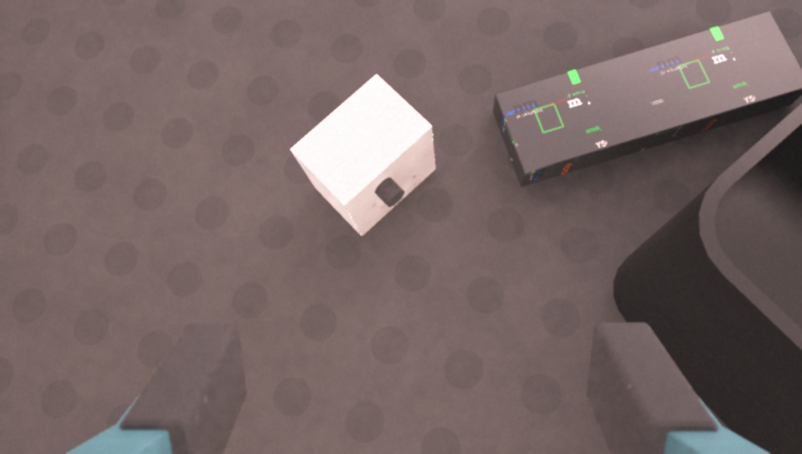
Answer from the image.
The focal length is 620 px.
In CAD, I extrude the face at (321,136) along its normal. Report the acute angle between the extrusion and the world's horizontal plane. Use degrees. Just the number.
90
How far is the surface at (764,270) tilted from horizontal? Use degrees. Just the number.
0
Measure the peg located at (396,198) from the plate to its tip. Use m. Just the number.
0.013
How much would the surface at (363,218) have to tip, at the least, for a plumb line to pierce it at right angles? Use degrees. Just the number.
90
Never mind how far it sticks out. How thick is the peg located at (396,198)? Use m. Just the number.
0.015
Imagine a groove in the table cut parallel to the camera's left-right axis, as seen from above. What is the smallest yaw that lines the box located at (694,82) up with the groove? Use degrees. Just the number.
16
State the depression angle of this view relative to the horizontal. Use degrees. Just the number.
73
